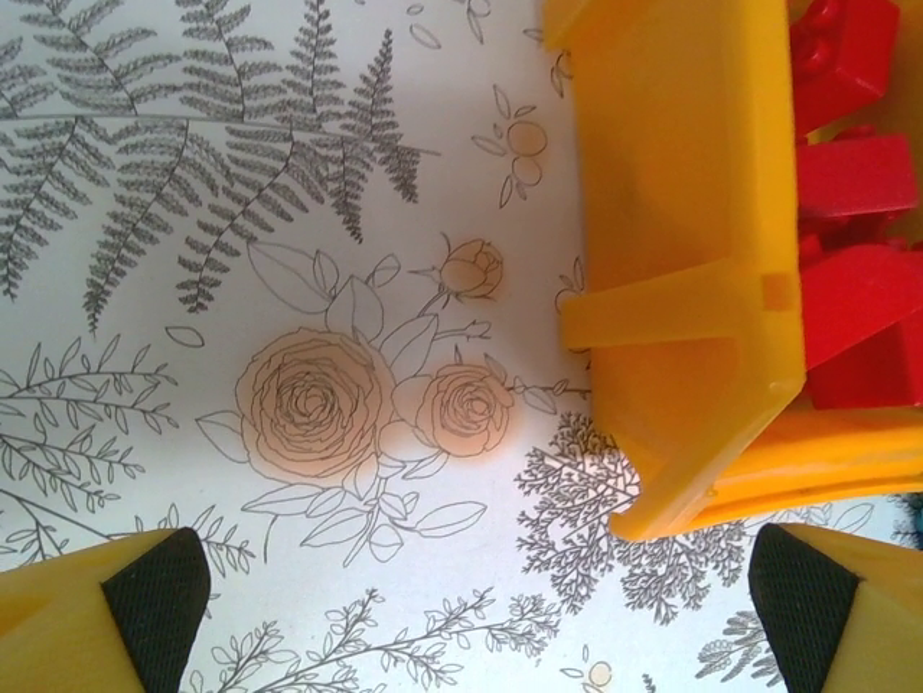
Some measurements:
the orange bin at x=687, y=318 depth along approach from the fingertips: 3 cm.
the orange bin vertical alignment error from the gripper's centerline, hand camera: Up 3 cm.
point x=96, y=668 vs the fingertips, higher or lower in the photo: Lower.
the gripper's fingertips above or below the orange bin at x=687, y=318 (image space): Below.
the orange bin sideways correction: Right 4 cm.
